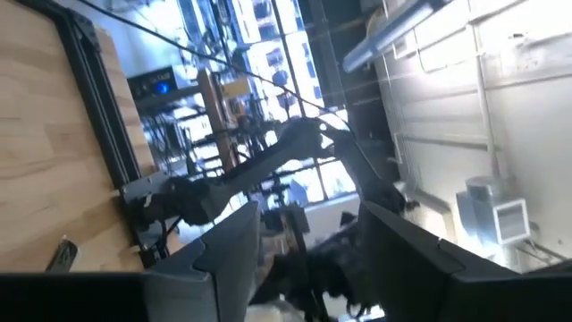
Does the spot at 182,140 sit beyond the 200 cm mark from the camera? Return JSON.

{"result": true}

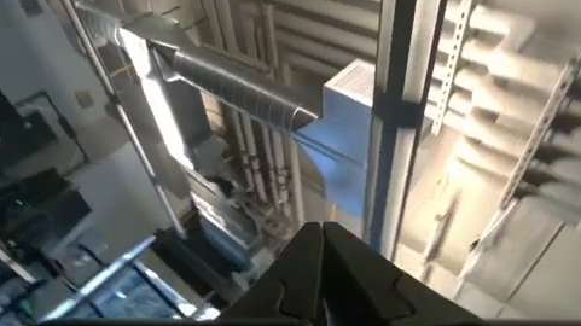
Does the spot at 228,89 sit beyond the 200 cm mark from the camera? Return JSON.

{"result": true}

